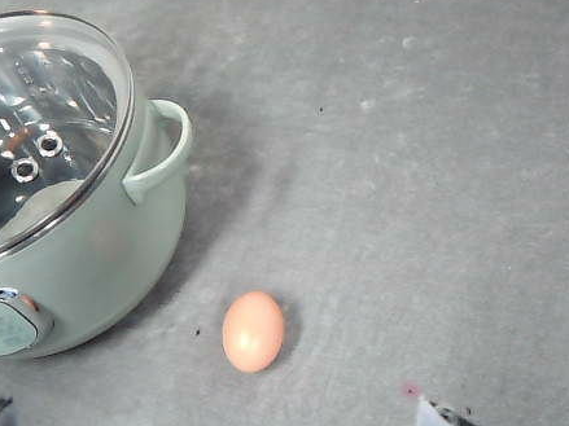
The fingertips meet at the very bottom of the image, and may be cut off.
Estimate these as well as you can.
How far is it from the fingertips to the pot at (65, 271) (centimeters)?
roughly 26.1 centimeters
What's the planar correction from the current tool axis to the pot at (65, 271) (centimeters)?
left: 10.4 centimeters, down: 4.3 centimeters
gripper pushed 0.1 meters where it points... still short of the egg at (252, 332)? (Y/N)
Y
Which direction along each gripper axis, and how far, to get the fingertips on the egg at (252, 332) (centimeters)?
right: 1.5 centimeters, down: 8.8 centimeters, forward: 24.2 centimeters
